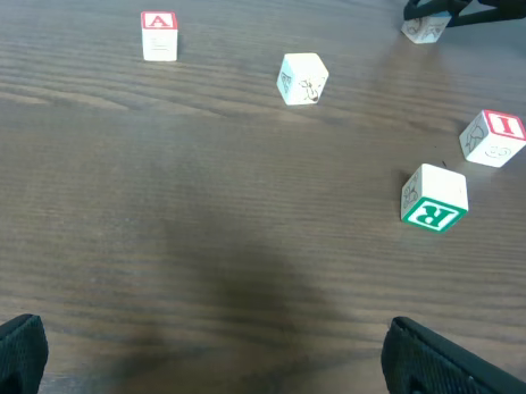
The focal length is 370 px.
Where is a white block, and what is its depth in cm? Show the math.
Pixel: (303, 73)
Edges: (302, 53), (302, 103)
Size in pixels = 103 − 53 = 50 px
Real size ≈ 4.0 cm
Depth = focal length × real size ÷ size in pixels = 370 × 4.0 ÷ 50 = 29.6 cm
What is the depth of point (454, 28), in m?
0.431
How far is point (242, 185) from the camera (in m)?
0.259
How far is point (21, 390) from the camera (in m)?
0.085
